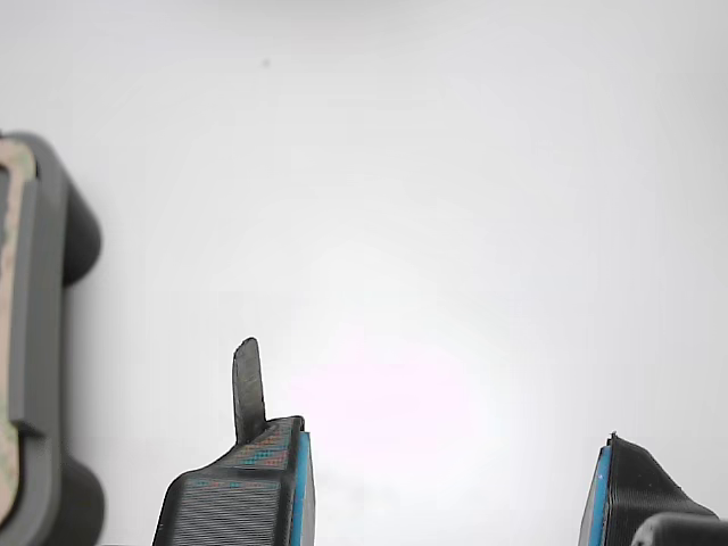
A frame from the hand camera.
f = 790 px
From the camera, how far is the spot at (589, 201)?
It's 32.1 cm away.

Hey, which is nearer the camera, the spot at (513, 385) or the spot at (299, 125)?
The spot at (513, 385), it seems.

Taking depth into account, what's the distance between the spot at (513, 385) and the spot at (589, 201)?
8.8 cm or so.

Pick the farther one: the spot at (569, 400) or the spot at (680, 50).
The spot at (680, 50) is the farther one.

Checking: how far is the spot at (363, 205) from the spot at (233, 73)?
Best guess: 9.9 cm.

